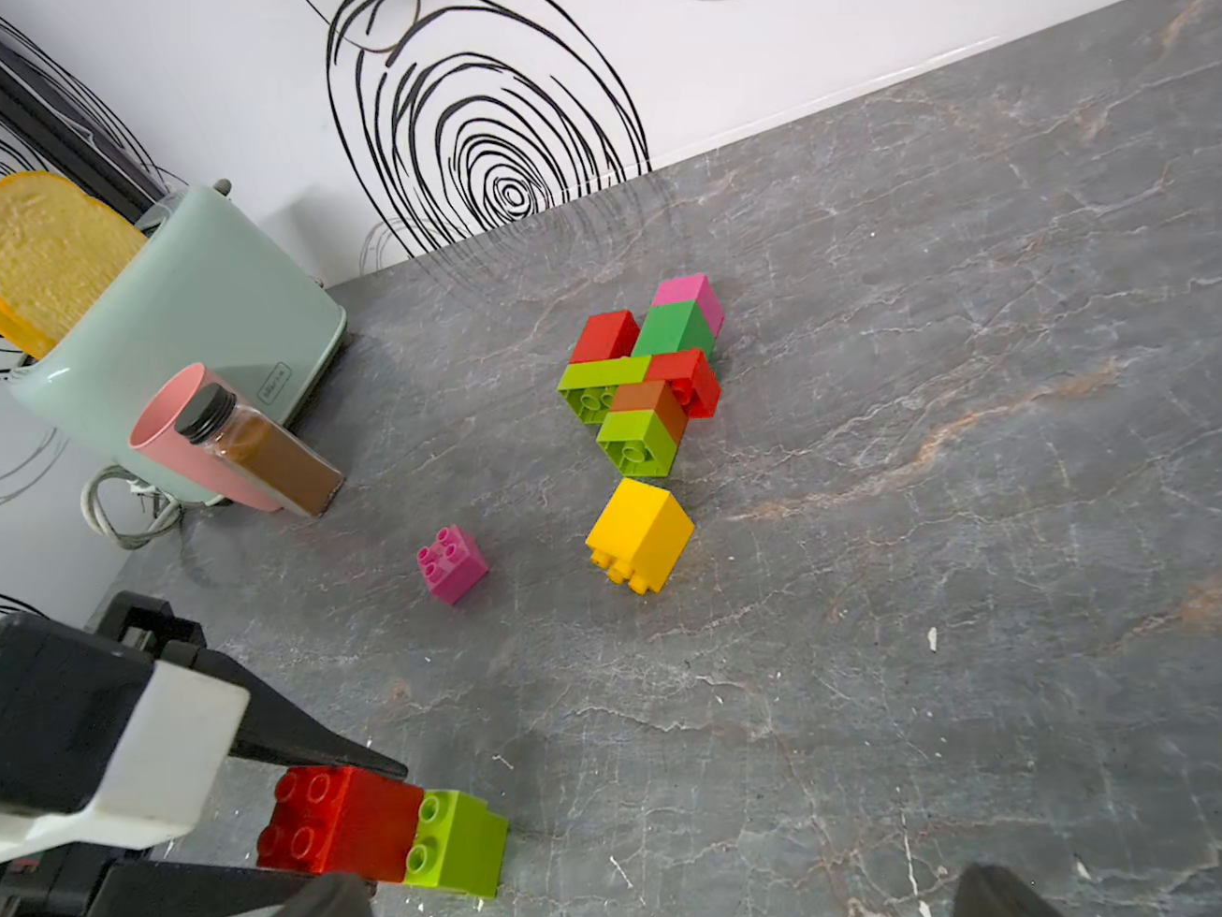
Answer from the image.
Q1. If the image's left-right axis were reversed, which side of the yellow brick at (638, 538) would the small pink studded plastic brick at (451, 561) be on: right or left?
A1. right

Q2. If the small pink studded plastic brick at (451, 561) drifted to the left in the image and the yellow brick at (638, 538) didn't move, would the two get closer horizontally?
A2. no

